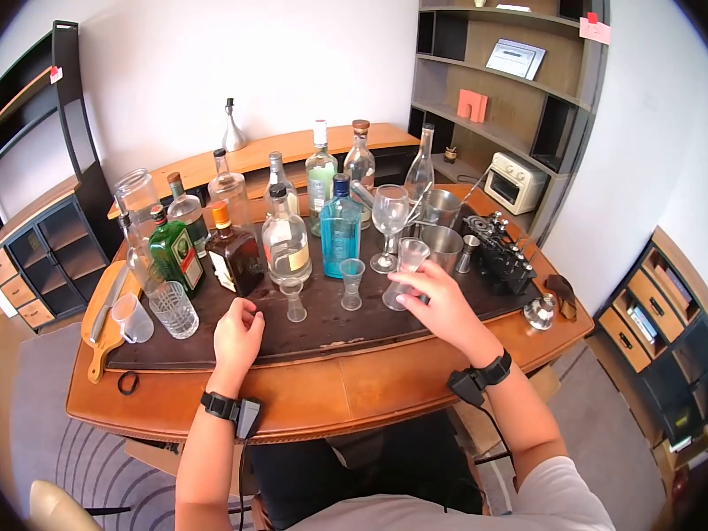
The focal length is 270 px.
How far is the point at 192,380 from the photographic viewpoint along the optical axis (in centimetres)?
40.0

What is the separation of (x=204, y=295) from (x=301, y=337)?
25.2cm

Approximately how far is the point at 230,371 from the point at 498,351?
0.396m

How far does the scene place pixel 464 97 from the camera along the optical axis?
134.0 centimetres

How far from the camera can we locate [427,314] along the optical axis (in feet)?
1.221

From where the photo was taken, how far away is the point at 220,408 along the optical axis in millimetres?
328

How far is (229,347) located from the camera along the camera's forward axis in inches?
14.73

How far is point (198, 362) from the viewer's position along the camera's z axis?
17.82 inches

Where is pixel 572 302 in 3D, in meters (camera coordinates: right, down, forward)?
(0.568, 0.097, 0.537)

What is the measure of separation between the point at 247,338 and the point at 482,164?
1.918 meters

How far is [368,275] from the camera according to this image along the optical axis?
629 mm

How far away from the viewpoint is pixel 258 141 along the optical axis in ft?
4.501

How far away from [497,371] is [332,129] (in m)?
1.220

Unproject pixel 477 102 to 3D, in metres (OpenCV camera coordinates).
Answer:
(0.746, -0.978, 1.302)

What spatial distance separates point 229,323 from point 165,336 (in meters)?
0.241

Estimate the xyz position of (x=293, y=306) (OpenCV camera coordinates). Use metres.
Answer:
(-0.119, 0.080, 0.519)

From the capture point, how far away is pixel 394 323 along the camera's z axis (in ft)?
1.773

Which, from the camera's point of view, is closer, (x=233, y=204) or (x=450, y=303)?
(x=450, y=303)

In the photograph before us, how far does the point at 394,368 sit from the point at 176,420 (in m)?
0.407
